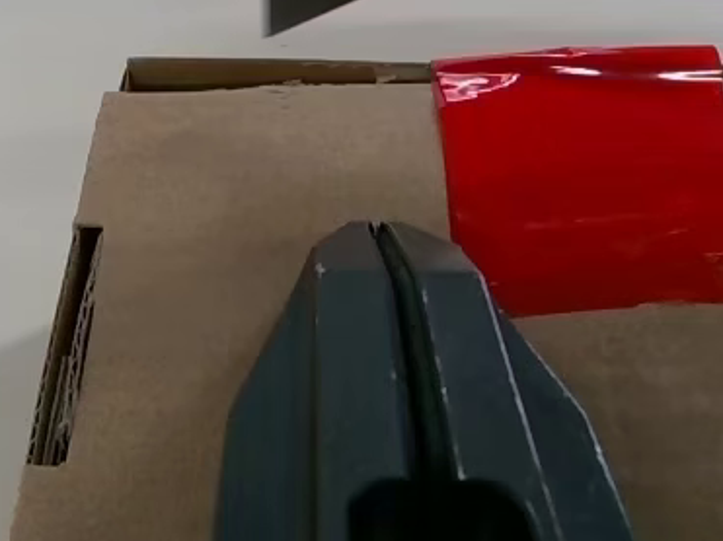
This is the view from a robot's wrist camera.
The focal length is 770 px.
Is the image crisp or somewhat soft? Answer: Somewhat soft
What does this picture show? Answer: A dark gripper is held over a brown cardboard box that has a shiny red sheet of plastic or tape across one corner, on a pale surface.
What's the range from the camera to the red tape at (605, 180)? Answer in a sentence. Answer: By my estimate, the red tape at (605, 180) is 0.111 m from the camera.
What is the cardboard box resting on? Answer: A pale, whitish surface
